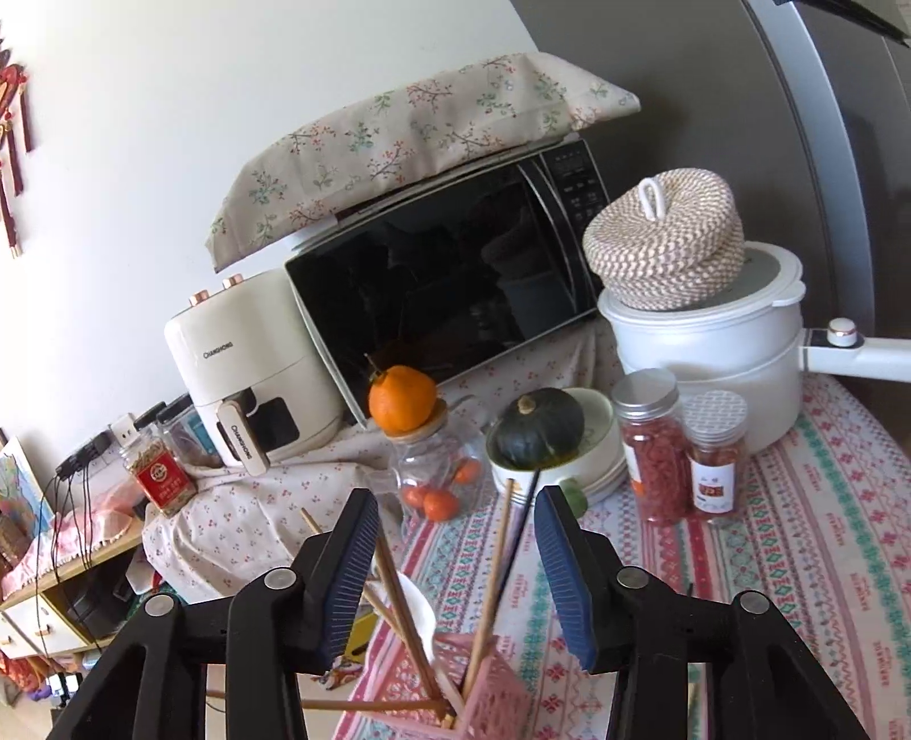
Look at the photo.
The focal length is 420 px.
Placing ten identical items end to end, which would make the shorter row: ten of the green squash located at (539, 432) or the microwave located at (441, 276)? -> the green squash
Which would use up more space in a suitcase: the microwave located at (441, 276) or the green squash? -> the microwave
